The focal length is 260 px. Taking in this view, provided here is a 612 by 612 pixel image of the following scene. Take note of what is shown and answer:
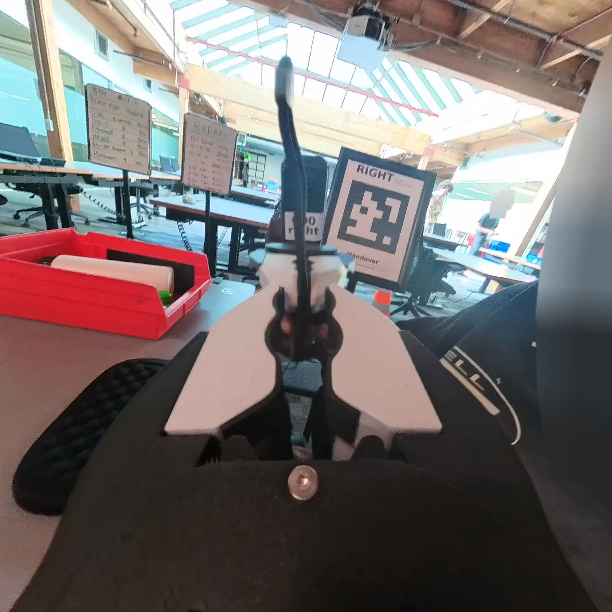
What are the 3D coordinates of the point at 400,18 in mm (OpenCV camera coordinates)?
(1163, -3557, 3171)

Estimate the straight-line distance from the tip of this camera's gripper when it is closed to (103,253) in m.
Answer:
0.607

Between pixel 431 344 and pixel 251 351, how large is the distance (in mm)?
343

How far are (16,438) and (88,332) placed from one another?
194 millimetres

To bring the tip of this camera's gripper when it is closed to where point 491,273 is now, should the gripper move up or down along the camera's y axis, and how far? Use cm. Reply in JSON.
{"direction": "up", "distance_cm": 25.2}

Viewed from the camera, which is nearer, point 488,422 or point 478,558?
point 478,558

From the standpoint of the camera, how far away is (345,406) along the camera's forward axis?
6.9cm

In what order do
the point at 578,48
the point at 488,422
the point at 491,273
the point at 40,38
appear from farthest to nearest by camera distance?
1. the point at 40,38
2. the point at 578,48
3. the point at 491,273
4. the point at 488,422

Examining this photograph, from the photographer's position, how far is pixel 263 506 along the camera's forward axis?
0.046 meters

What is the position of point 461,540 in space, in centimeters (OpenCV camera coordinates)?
(2.6, 3.9, 4.2)

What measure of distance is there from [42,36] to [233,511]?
5388mm

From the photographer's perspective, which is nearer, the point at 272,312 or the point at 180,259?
the point at 272,312

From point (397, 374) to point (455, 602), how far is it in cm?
4.6

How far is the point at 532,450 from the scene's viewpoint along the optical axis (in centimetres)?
21.7

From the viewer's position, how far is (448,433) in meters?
0.062

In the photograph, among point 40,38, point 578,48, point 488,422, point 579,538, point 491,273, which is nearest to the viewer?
point 488,422

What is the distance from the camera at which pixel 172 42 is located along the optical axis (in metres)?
4.851

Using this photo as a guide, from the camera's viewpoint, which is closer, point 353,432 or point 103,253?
point 353,432

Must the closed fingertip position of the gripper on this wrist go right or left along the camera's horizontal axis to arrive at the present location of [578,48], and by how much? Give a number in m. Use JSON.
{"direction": "right", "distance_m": 2.970}

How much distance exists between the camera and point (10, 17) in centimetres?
378.6

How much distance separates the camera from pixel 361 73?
4.955 metres

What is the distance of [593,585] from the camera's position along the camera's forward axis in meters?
0.150

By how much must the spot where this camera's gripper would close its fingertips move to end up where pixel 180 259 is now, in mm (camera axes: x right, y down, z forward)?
(-276, -92, 421)

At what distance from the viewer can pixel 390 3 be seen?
3.114 m

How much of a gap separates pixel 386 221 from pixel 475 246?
441.6 centimetres

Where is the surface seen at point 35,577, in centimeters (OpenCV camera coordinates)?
(-4.4, 4.4, 4.2)

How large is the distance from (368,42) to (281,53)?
275.2cm
